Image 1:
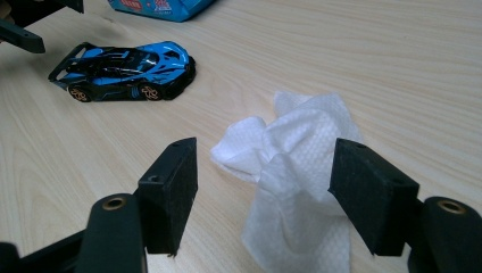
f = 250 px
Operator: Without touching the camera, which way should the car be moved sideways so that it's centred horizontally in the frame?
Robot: right
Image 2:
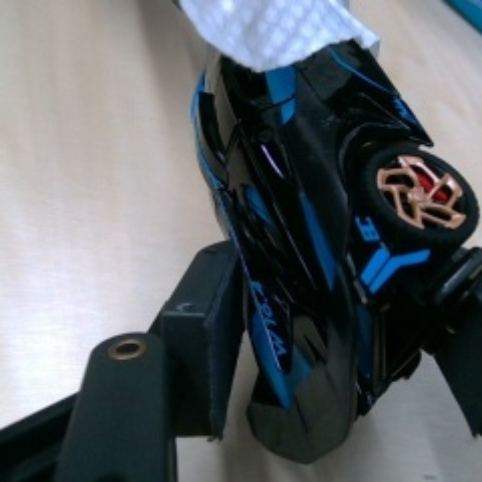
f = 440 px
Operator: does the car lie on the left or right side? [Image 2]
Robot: right
